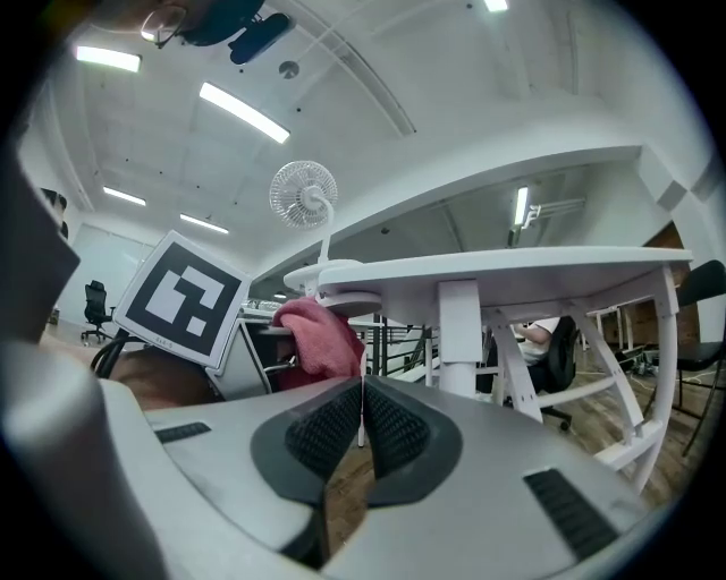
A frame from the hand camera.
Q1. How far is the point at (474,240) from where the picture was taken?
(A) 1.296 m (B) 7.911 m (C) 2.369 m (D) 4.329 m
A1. D

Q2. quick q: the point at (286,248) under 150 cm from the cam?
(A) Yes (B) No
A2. B

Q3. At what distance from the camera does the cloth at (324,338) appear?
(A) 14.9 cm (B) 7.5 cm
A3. A

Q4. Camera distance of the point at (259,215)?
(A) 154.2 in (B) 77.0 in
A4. A

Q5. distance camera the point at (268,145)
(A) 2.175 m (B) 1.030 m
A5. A

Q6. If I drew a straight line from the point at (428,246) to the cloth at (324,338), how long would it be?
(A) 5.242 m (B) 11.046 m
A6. A

